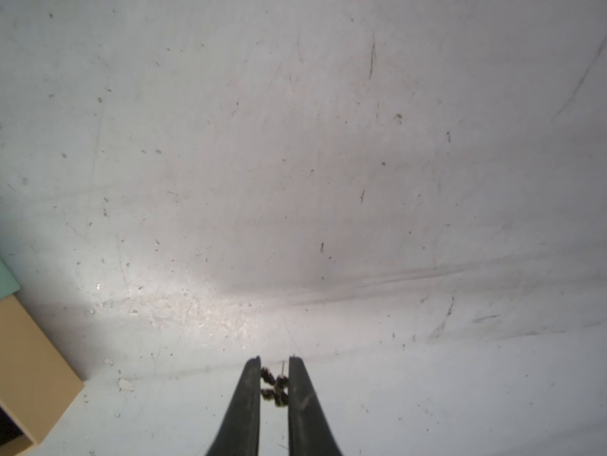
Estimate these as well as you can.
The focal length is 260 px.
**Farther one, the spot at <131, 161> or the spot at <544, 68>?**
the spot at <544, 68>

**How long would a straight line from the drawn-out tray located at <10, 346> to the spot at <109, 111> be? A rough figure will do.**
~11 centimeters

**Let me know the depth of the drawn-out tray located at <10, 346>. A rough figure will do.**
~10 centimeters

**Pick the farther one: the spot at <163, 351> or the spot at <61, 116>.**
the spot at <163, 351>

